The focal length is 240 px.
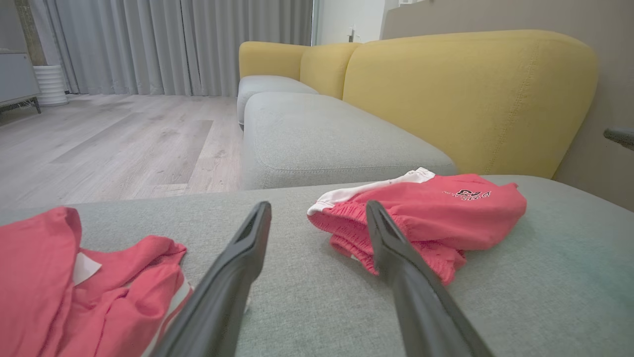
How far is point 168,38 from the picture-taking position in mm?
2754

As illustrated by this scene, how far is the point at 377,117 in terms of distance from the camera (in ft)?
3.372

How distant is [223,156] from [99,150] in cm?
69.6

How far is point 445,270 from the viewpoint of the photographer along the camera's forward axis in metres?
0.180

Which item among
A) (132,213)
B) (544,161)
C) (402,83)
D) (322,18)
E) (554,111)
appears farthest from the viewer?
(322,18)

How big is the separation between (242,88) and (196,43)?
1.783 metres

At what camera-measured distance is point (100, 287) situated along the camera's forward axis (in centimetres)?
15.3

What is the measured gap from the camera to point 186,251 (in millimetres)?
219

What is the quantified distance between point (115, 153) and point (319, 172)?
4.552ft

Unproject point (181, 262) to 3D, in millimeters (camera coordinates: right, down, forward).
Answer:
(-117, 63, 207)

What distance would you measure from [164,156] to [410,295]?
1.544m

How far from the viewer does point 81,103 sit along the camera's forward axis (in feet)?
7.559

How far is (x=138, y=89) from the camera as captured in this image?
2.886 metres

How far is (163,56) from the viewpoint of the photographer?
9.251 ft

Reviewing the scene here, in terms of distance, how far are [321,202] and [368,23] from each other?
2005mm

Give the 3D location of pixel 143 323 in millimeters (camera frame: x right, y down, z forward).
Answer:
(-83, 64, 112)

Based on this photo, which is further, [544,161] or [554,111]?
[544,161]

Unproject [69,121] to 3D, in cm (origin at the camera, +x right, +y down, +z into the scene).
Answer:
(-190.1, -52.5, 176.6)

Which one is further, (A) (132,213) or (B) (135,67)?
(B) (135,67)

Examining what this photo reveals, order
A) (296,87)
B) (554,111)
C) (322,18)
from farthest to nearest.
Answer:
(322,18)
(296,87)
(554,111)

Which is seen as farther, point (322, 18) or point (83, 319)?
point (322, 18)

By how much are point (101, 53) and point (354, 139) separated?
3534 mm

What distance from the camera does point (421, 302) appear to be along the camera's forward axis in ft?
0.215
